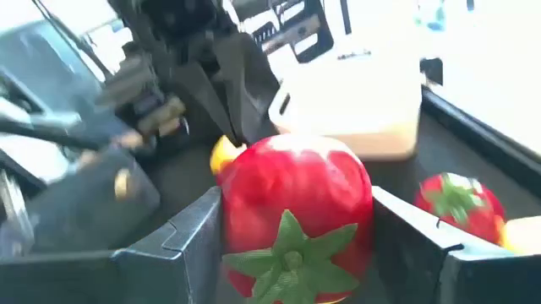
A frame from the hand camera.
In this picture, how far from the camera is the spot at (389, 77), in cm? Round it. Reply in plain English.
The spot at (389, 77) appears at a camera distance of 39cm.

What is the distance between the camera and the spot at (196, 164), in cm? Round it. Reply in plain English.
The distance from the camera to the spot at (196, 164) is 51cm.

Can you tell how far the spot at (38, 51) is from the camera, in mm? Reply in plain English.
The spot at (38, 51) sits 1916mm from the camera.

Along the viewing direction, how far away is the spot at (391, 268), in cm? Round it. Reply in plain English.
Seen from the camera, the spot at (391, 268) lies at a depth of 9cm.

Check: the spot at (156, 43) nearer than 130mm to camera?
No

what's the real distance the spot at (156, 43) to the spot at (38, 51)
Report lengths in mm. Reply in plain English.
A string stretched from the spot at (156, 43) to the spot at (38, 51) would measure 2413mm.

